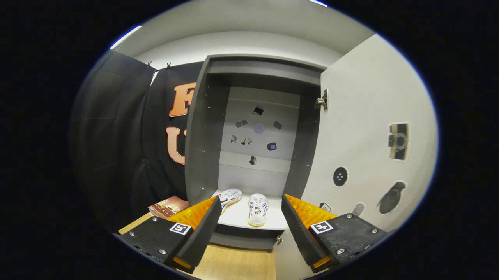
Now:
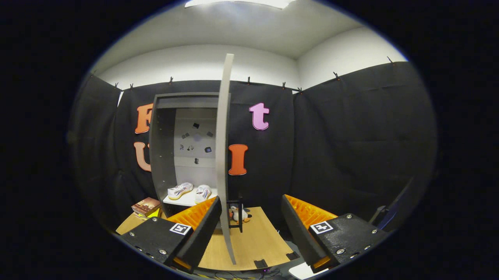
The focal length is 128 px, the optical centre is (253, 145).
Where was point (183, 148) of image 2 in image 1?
[236, 140]
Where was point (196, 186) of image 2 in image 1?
[247, 195]
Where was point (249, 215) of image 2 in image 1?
hidden
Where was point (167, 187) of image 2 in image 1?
[205, 195]
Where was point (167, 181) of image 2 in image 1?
[206, 182]
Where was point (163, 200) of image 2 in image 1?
hidden
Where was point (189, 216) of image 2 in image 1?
on the gripper
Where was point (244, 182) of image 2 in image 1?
hidden
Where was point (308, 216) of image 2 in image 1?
on the gripper
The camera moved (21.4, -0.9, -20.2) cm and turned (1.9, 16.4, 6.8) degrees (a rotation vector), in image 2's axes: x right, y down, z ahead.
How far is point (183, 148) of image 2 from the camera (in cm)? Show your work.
In image 1: (236, 140)
Lens distortion: too large to triangulate
Depth ≈ 74.4 cm
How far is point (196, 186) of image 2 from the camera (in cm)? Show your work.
In image 1: (247, 195)
Lens distortion: too large to triangulate
Depth ≈ 76.6 cm
